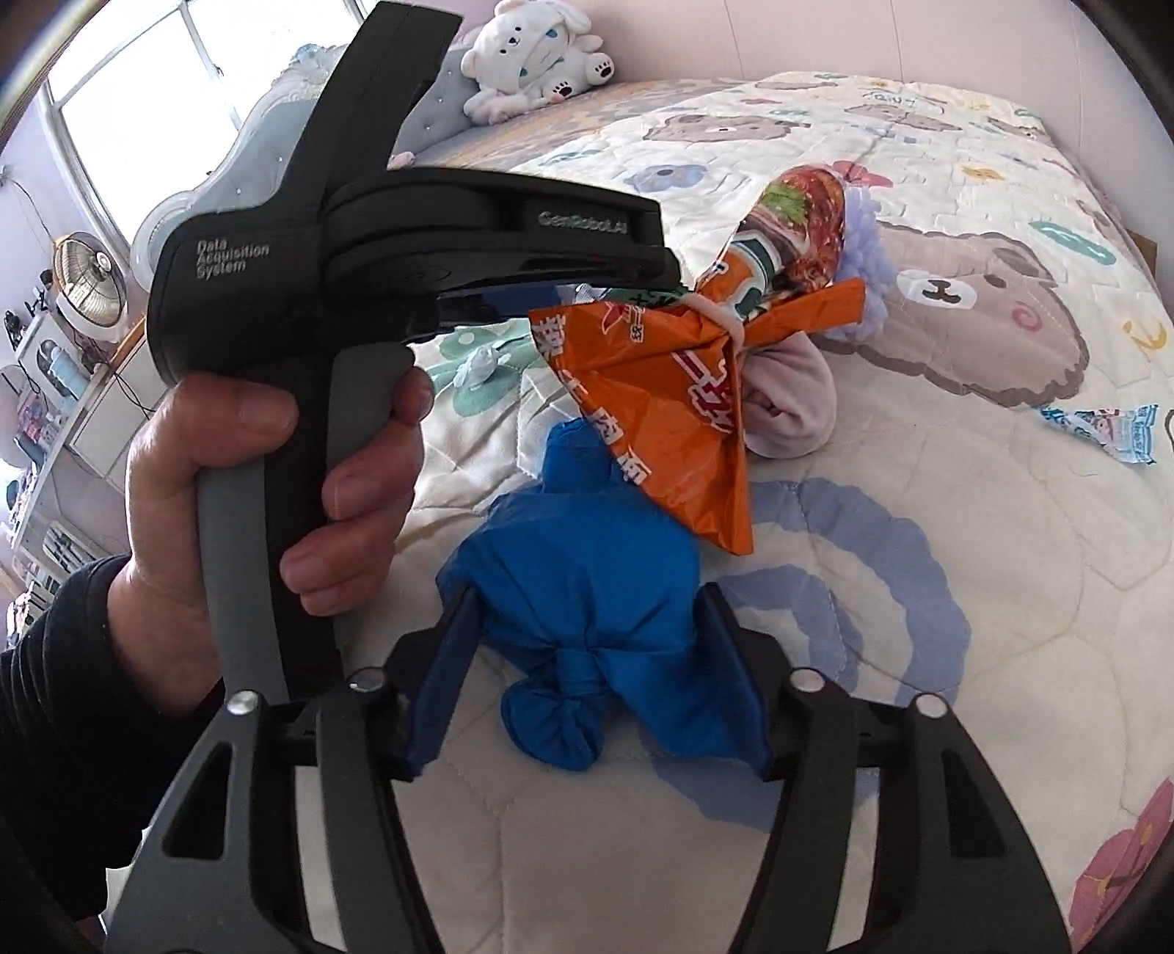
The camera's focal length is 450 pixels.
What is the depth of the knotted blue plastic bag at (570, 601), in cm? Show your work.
True size ≈ 5.5 cm
Endpoints: (484, 616), (698, 579)
Apparent size = √((698 − 484)² + (616 − 579)²) = 217 px
Distance from the camera = focal length × true size / apparent size = 450 × 5.5 / 217 = 11.4 cm
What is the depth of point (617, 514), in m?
0.12
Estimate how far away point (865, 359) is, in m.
0.16
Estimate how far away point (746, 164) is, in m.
0.34
